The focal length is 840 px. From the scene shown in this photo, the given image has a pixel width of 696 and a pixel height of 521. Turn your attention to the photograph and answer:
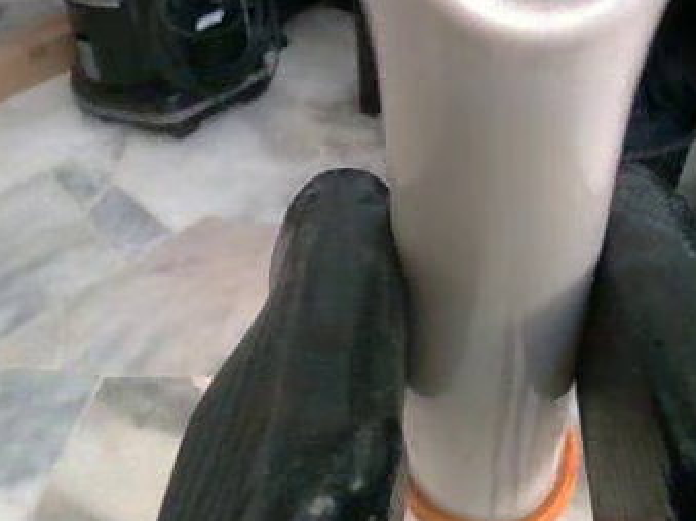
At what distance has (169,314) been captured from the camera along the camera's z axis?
3.808 feet

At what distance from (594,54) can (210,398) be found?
0.042m

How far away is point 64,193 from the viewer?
4.505 ft

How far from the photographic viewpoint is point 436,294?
8.1cm

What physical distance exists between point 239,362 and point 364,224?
0.77 inches

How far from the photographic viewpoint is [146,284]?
1.208m

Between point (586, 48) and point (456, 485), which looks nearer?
point (586, 48)

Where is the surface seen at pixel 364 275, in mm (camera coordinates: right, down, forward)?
(2, 1, 78)

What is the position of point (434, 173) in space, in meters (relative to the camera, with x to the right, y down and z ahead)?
(0.007, -0.007, 0.071)

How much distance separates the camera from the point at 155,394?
1.066m

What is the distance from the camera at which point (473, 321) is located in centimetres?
8.2

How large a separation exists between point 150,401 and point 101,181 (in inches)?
18.69

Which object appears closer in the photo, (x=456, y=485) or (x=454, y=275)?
(x=454, y=275)

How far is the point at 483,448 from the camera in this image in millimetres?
98

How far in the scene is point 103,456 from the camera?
1008mm

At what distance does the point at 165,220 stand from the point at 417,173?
4.168 feet

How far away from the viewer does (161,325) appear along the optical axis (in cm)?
114.9

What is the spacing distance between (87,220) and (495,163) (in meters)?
1.319

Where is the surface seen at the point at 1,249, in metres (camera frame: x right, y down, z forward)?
(-0.506, -0.020, 1.284)

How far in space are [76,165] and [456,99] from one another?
1.447 metres
